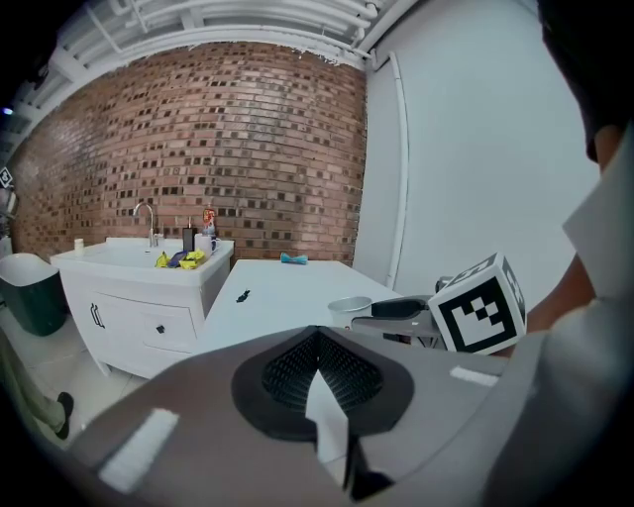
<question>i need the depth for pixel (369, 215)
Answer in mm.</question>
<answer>961 mm.</answer>
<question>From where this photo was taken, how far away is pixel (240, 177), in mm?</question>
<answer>770 mm.</answer>
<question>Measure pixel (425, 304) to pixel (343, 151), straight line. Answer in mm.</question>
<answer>1090 mm.</answer>
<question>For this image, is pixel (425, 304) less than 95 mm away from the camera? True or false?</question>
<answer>False.</answer>
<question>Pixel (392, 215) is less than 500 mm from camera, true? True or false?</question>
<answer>False.</answer>
